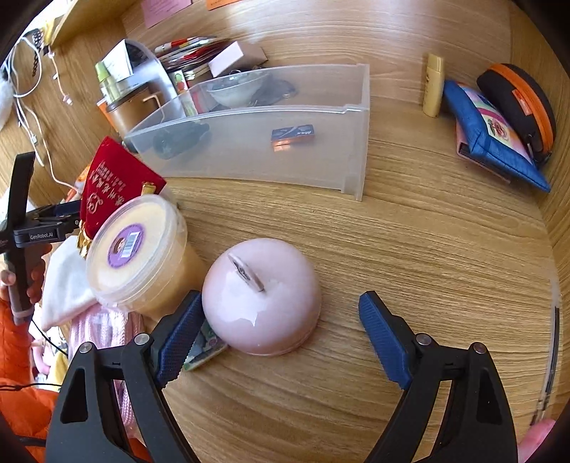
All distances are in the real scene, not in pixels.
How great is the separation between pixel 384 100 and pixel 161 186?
0.352 metres

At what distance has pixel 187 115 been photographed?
0.276m

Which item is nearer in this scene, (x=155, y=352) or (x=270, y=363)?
(x=155, y=352)

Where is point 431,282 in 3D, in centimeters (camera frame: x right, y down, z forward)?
(9.9, 2.9, 11.9)

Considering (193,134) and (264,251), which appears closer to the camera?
(264,251)

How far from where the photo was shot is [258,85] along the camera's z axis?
25.5 centimetres

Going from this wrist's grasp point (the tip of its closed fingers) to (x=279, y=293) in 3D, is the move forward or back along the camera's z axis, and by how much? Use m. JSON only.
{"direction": "back", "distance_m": 0.036}

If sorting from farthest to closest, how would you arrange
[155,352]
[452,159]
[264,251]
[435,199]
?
[452,159]
[435,199]
[264,251]
[155,352]

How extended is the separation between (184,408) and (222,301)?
0.277 ft

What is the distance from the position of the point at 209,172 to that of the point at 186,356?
0.596 ft

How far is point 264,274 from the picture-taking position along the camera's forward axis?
98mm

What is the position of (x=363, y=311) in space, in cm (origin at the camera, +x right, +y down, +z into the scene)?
(4.4, 3.9, 10.7)

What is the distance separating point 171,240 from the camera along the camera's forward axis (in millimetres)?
93

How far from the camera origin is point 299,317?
94mm

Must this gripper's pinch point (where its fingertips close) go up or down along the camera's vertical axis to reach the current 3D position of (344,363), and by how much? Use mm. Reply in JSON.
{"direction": "down", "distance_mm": 32}

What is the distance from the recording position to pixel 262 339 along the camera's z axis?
0.090 meters

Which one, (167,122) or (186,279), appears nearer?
(186,279)

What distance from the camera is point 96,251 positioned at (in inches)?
3.84

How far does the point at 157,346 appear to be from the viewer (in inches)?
2.55

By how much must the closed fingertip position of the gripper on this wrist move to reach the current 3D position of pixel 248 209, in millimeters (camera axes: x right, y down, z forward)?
(-28, -60, 54)

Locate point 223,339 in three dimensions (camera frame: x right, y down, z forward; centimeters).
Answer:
(-2.8, 5.0, 9.7)

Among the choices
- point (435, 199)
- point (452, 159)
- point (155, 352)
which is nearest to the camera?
point (155, 352)

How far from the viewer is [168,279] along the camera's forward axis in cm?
9.3

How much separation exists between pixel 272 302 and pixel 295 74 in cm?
27.2

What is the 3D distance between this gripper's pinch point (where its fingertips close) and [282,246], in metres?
0.036

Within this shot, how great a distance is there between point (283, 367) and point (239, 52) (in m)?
0.390
